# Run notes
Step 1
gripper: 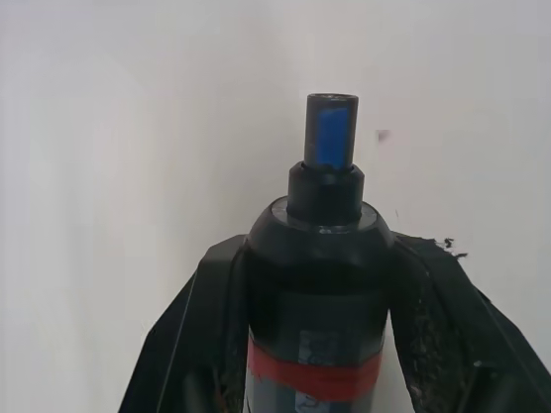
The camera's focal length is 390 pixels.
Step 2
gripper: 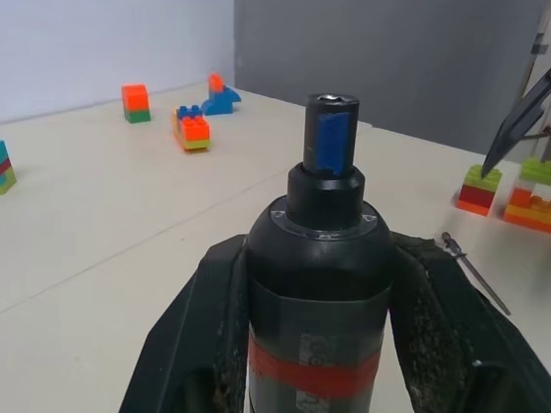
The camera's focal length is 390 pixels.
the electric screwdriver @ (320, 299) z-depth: 3.0 inches
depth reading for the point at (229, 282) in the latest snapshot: 2.9 inches
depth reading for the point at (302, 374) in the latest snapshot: 3.4 inches
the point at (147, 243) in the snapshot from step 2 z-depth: 12.8 inches
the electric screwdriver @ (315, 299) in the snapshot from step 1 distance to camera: 3.0 inches
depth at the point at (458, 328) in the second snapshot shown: 2.4 inches
